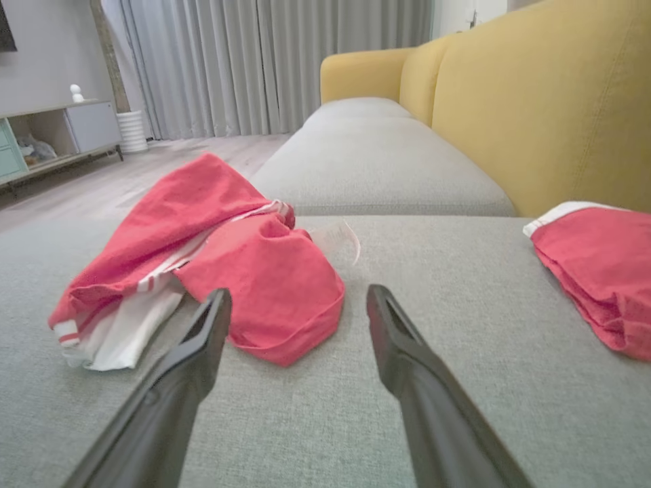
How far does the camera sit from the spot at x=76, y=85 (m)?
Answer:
Roughly 2.536 meters
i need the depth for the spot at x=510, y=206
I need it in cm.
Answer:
Roughly 63.8 centimeters
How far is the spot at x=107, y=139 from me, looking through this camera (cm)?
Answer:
Roughly 262.5 centimeters
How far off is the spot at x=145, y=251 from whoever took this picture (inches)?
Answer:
Roughly 10.5 inches
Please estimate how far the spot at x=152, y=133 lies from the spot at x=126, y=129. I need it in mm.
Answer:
Roughly 855 millimeters
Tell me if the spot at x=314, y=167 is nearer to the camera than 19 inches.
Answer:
No
